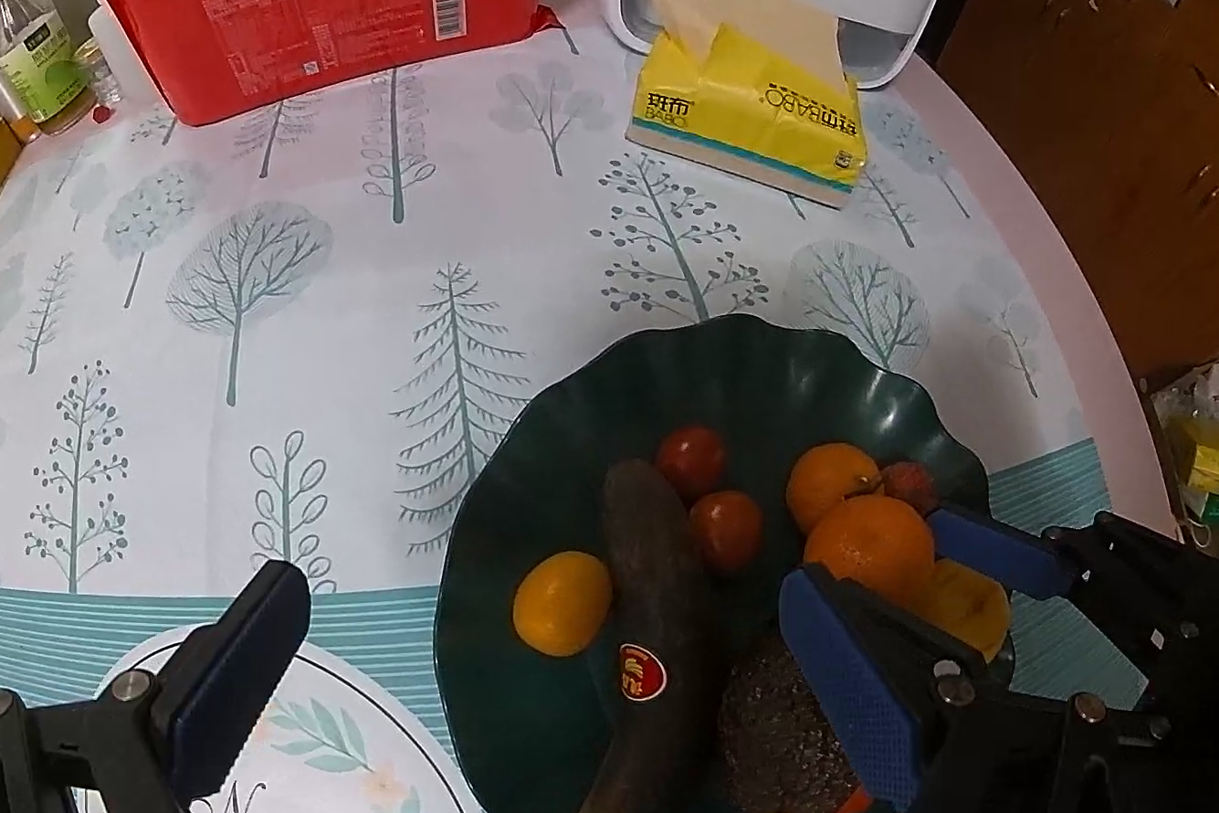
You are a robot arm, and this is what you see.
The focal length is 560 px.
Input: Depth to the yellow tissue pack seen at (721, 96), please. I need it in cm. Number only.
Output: 25
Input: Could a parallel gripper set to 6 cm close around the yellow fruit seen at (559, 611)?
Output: yes
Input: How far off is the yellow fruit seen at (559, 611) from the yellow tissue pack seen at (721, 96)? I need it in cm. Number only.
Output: 26
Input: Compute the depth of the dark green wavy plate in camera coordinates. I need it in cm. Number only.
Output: 17
